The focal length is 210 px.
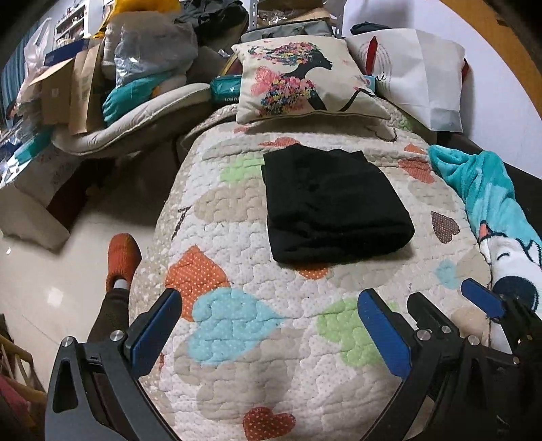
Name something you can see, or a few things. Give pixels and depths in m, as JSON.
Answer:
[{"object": "printed throw pillow", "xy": [305, 81], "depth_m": 0.394}, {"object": "heart-patterned quilted bedspread", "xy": [278, 326], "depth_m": 0.196}]

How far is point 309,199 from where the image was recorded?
240 millimetres

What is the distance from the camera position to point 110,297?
1.216ft

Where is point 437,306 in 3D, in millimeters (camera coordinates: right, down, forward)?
(225, 105, 200)

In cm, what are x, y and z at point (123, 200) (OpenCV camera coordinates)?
(-73.9, -14.0, 84.8)

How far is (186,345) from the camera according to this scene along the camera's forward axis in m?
0.18

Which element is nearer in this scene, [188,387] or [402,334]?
[402,334]

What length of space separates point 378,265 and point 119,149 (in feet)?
2.39

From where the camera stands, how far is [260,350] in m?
0.18

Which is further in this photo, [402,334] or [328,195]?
[328,195]

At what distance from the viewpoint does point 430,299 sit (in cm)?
20.9

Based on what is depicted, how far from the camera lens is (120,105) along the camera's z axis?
42.9 centimetres

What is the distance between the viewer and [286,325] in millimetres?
197

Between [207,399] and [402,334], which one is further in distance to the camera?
[207,399]

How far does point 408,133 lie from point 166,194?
0.99m

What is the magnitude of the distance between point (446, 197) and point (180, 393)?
1.853 feet

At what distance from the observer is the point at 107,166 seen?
3.091 feet

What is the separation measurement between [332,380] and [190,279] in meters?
0.19
